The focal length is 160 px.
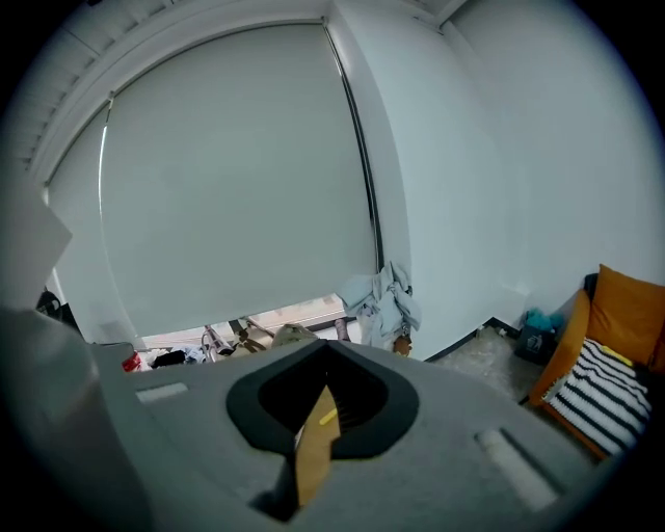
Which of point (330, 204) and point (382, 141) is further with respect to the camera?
point (330, 204)

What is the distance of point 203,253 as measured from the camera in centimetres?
69.0

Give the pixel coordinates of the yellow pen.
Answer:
[327, 417]

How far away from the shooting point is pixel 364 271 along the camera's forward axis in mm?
928

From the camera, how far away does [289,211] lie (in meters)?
0.754

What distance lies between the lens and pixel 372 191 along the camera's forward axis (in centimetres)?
80.5

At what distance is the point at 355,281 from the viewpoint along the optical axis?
73.7 cm

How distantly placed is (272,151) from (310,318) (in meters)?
1.025

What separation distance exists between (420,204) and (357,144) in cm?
48.9

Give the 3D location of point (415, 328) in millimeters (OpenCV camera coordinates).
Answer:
(366, 285, 584)

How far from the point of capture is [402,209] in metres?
0.610

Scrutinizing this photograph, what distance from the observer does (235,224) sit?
2.314 ft

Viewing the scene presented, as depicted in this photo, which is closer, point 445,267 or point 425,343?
point 445,267

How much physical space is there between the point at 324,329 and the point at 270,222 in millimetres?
721

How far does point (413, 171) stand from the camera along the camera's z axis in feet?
1.821

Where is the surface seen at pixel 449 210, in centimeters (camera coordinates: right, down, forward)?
(58.4, -24.6, 63.0)

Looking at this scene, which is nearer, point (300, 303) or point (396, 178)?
point (396, 178)

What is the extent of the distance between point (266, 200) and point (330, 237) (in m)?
0.380
